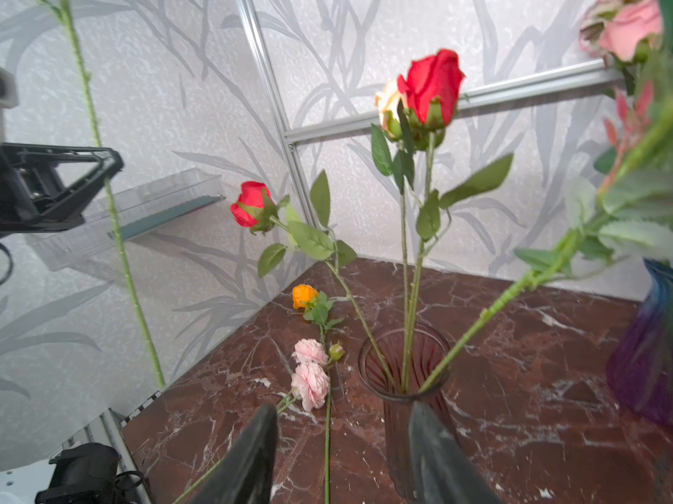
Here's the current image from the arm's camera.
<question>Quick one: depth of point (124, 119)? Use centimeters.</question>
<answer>About 63.5 cm.</answer>
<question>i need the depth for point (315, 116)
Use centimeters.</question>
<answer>83.4 cm, roughly.</answer>
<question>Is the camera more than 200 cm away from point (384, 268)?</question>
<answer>no</answer>
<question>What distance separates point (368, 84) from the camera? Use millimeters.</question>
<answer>It's roughly 691 mm from the lens.</answer>
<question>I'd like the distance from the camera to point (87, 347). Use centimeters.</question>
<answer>That's 63.3 cm.</answer>
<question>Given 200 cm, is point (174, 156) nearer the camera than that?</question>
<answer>yes</answer>
